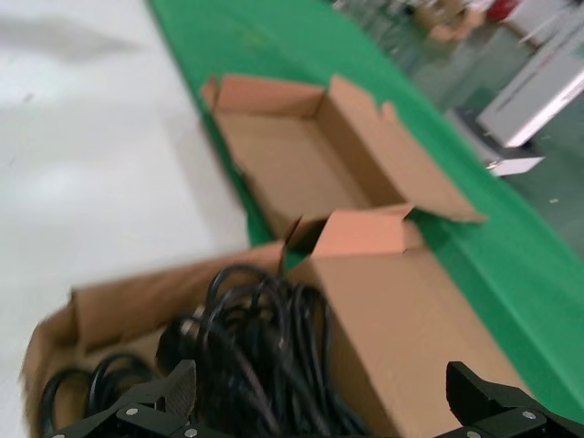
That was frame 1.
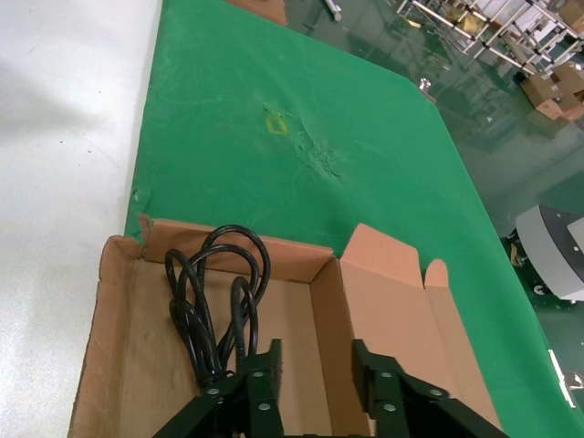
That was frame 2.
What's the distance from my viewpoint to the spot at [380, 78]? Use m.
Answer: Close to 0.748m.
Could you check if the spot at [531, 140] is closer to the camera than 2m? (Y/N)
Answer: N.
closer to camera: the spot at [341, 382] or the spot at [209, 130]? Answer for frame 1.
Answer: The spot at [341, 382] is nearer the lens.
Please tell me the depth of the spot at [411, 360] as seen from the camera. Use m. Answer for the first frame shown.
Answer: The camera is 0.341m from the spot at [411, 360].
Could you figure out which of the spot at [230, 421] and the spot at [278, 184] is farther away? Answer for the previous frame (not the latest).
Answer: The spot at [278, 184] lies farther out.
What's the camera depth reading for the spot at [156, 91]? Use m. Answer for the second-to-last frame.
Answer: Close to 0.489m.
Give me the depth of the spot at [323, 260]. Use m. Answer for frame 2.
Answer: 0.362m, roughly.
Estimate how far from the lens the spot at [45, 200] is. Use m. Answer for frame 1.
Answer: Estimated at 0.329m.
